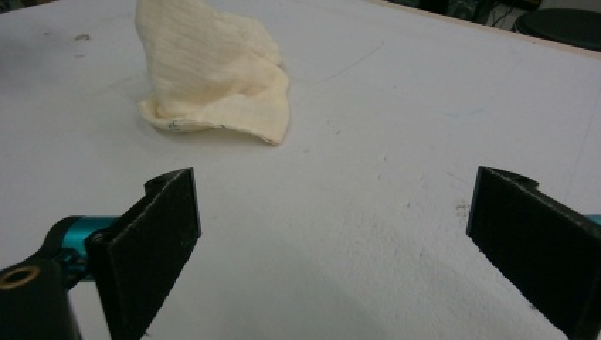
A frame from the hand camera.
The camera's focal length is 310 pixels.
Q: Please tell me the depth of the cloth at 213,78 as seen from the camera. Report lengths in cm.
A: ~24 cm
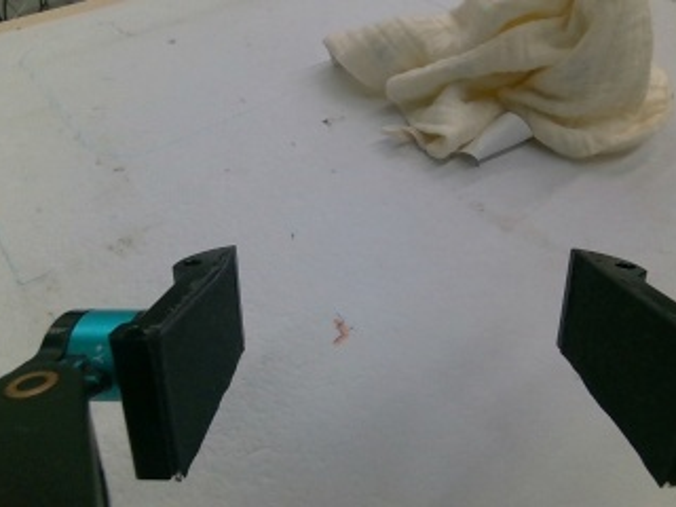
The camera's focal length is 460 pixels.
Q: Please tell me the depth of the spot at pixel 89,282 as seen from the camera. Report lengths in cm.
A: ~20 cm
